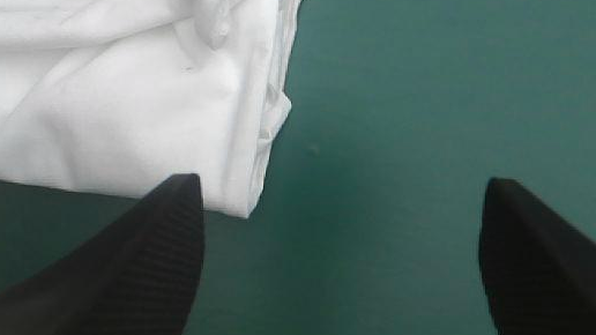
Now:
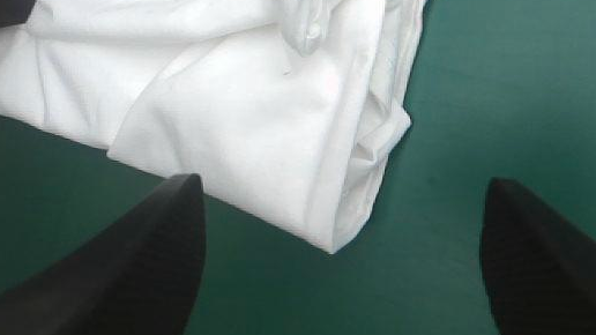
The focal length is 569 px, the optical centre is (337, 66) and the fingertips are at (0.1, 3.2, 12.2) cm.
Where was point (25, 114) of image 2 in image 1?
out of view
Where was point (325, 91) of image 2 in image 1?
[228, 81]
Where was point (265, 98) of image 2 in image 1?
[170, 92]
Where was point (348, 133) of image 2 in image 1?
[256, 115]
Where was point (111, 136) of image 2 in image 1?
out of view
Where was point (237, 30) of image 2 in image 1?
[133, 32]
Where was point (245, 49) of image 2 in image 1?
[142, 49]
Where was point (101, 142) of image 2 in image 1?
out of view
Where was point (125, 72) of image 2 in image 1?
out of view
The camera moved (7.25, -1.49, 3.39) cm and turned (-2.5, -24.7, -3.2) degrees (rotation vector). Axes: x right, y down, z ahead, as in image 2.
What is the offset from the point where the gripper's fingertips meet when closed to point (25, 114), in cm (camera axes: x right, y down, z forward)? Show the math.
Match in image 1: out of view, so can't triangulate
Depth by eye ≈ 30.8 cm
Right of the camera ≈ -16.6 cm
Down from the camera ≈ 2.6 cm
Offset = (right, down, depth) − fingertips = (-16.6, 2.6, 30.8) − (0.1, 3.2, 12.2) = (-16.7, -0.6, 18.6) cm
Is that point where the fingertips would close? no
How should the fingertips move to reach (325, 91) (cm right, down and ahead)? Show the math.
Match in image 1: (228, 81)
Lens distortion: small
With the camera's turn undone = (228, 81) rotated by (2.5, 24.7, 3.2) degrees = (477, 57)
Disparity in x = 477 − 325 = 152 px
Pixels from centre = 477 − 337 = 140 px
Depth = (focal length × move right − pixels from centre × move ahead) ÷ disparity = (569 × 7.25 − 140 × 3.39) ÷ 152 = (4125.25 − 474.6) ÷ 152 = 3650.65 ÷ 152 = 24.0 cm
Right of the camera = (x − centre x) × depth ÷ focal length = (325 − 337) × 24.0 ÷ 569 = -0.5 cm
Down from the camera = (y − centre y) × depth ÷ focal length = (91 − 66) × 24.0 ÷ 569 = 1.1 cm
Offset = (right, down, depth) − fingertips = (-0.5, 1.1, 24.0) − (0.1, 3.2, 12.2) = (-0.6, -2.1, 11.8) cm
Is that point where the fingertips would close? no
